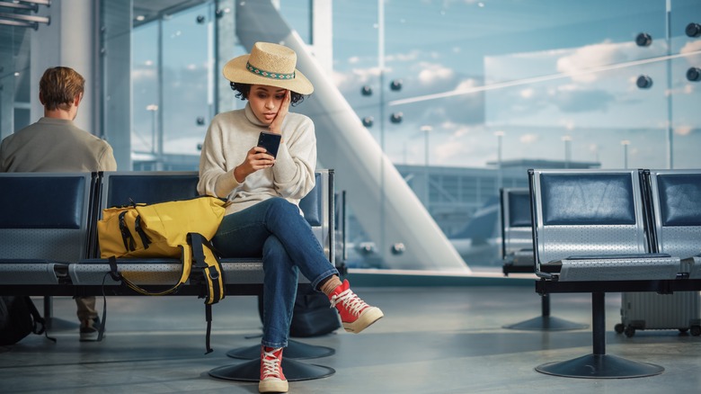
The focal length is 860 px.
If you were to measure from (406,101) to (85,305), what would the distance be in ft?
19.2

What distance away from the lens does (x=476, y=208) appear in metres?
10.4

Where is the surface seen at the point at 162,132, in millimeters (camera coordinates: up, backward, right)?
(771, -10305, -2258)

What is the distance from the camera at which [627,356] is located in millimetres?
4371

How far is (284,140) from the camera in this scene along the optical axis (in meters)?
3.84

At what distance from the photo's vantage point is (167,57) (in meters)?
10.3

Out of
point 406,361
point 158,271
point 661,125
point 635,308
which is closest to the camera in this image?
point 158,271

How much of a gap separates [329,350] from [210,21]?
657cm

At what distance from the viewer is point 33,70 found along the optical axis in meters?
9.37

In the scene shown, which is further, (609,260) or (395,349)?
(395,349)

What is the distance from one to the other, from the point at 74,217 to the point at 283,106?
1.28 meters

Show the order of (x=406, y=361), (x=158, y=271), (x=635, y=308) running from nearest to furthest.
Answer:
(x=158, y=271) → (x=406, y=361) → (x=635, y=308)

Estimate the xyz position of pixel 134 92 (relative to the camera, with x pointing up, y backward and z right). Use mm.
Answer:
(1247, -10234, -2575)

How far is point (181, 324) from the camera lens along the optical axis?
6.35 m

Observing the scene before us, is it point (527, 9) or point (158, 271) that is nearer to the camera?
point (158, 271)

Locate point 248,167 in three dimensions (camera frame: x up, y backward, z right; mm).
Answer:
(121, -3564, -423)

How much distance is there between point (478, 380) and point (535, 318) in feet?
8.36

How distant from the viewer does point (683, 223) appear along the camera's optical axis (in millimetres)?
4219

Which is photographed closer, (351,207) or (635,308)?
(635,308)

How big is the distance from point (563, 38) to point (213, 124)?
6.94 meters

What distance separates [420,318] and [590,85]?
14.4 ft

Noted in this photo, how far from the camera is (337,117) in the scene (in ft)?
34.1

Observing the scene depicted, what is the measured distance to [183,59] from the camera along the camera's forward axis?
33.8ft
